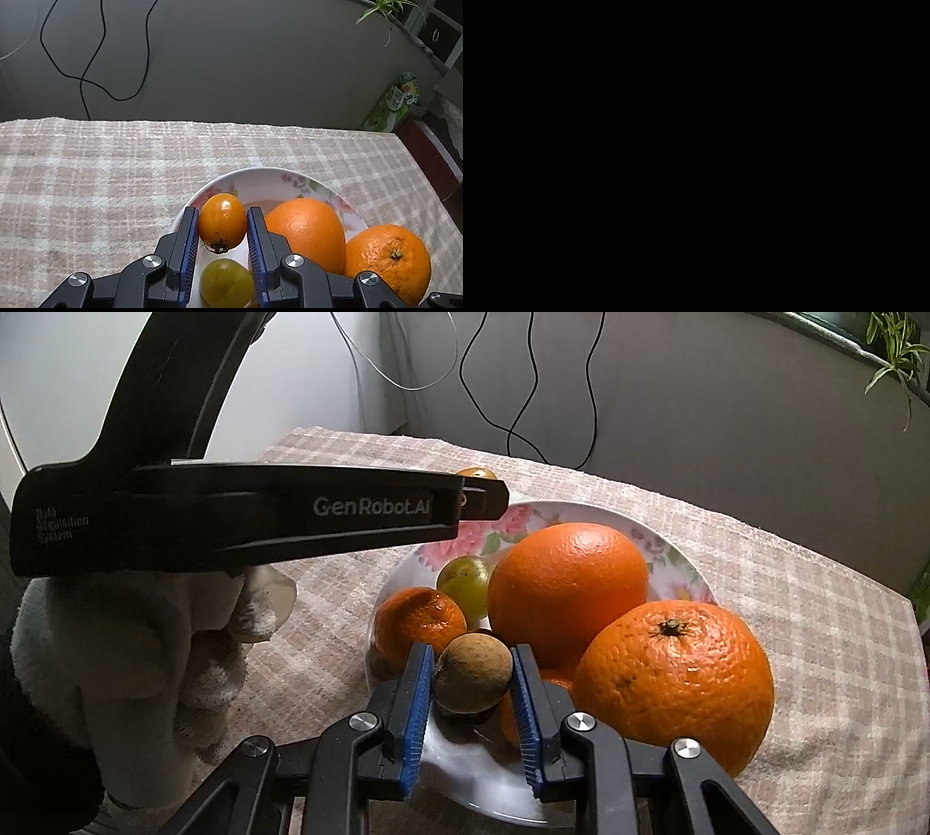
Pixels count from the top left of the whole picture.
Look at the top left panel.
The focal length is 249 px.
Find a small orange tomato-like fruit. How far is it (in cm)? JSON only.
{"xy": [222, 221], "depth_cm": 10.7}
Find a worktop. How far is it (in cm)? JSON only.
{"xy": [26, 205], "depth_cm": 14.8}
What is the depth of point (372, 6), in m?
0.470
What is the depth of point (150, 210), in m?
0.185
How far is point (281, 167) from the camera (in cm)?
26.0
